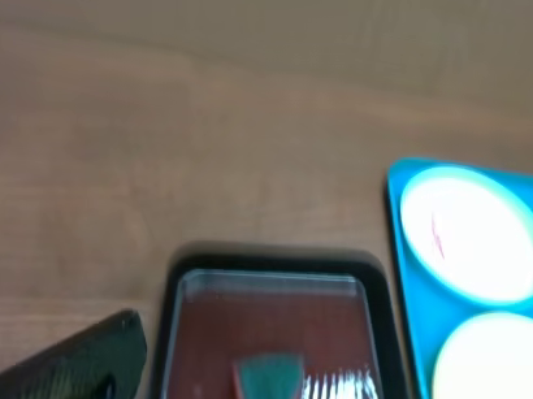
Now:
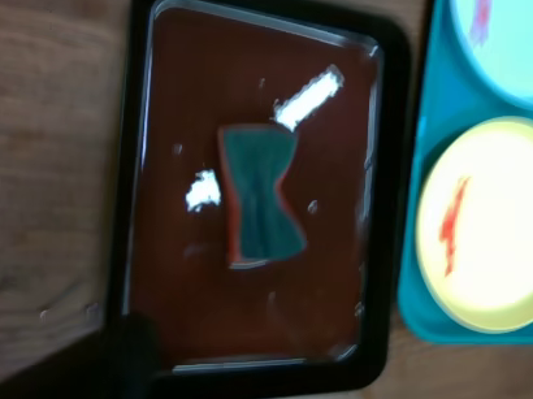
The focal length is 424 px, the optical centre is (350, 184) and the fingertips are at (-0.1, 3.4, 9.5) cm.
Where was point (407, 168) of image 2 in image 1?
[412, 378]
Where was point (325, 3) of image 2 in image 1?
[311, 255]
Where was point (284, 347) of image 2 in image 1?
out of view
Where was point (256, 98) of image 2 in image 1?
[264, 335]
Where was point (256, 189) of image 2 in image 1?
out of view
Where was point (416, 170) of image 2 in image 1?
[422, 378]
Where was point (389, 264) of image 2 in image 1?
out of view
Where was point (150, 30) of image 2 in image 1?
[177, 299]
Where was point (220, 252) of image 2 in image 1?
out of view
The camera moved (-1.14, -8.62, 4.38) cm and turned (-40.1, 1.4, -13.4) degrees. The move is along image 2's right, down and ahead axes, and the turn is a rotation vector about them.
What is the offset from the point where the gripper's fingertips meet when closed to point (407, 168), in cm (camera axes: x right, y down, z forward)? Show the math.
Same point in image 1: (412, 378)
Lens distortion: small
Corrected for the turn = (412, 378) rotated by (40.1, -1.4, 13.4) degrees = (388, 76)
Shift in y = 76 − 168 = -92 px
Pixels from centre = 76 − 184 = -108 px
Depth = (focal length × move down − pixels from centre × move ahead) ÷ shift = (424 × (-8.62) − (-108) × 4.38) ÷ (-92) = (-3654.88 − (-473.04)) ÷ (-92) = -3181.84 ÷ (-92) = 34.6 cm
Right of the camera = (x − centre x) × depth ÷ focal length = (407 − 350) × 34.6 ÷ 424 = 4.7 cm
Down from the camera = (y − centre y) × depth ÷ focal length = (168 − 184) × 34.6 ÷ 424 = -1.3 cm
From the fingertips = (right, down, depth) − fingertips = (4.7, -1.3, 34.6) − (-0.1, 3.4, 9.5) = (4.8, -4.7, 25.1) cm
Between the fingers? no
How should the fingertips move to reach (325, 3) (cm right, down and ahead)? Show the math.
Same point in image 1: (311, 255)
Lens distortion: small
Corrected for the turn = (311, 255) rotated by (40.1, -1.4, 13.4) degrees = (315, -79)
Shift in y = -79 − 3 = -82 px
Pixels from centre = -79 − 184 = -263 px
Depth = (focal length × move down − pixels from centre × move ahead) ÷ shift = (424 × (-8.62) − (-263) × 4.38) ÷ (-82) = (-3654.88 − (-1151.94)) ÷ (-82) = -2502.94 ÷ (-82) = 30.5 cm
Right of the camera = (x − centre x) × depth ÷ focal length = (325 − 350) × 30.5 ÷ 424 = -1.8 cm
Down from the camera = (y − centre y) × depth ÷ focal length = (3 − 184) × 30.5 ÷ 424 = -13.0 cm
From the fingertips = (right, down, depth) − fingertips = (-1.8, -13.0, 30.5) − (-0.1, 3.4, 9.5) = (-1.7, -16.4, 21.0) cm
Between the fingers? no
